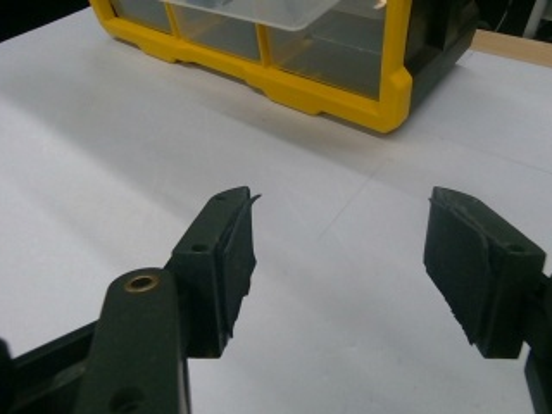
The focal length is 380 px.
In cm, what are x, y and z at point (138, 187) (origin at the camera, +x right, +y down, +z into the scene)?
(-10.1, -1.5, 28.9)

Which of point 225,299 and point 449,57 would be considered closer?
point 225,299

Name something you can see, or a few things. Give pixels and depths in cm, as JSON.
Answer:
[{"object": "organiser", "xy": [333, 78], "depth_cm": 29.7}]

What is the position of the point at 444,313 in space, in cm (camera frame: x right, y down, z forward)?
(9.0, 5.7, 19.3)

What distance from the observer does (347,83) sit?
291 millimetres

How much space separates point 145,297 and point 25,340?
0.195 m

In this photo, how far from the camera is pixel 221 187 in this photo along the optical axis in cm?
27.9

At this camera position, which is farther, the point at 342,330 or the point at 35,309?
the point at 35,309

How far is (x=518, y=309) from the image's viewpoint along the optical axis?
7.1cm

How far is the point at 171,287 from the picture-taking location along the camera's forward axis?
7.0cm

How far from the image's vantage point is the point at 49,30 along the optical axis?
1.695 ft

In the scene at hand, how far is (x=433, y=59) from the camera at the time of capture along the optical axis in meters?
0.266

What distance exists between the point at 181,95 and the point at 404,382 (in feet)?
1.027

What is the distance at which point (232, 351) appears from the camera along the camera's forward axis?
0.642 feet

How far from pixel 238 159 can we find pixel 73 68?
0.266 meters

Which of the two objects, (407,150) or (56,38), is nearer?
(407,150)

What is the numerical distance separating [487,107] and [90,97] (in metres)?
0.371

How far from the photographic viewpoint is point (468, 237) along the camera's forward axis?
80 mm
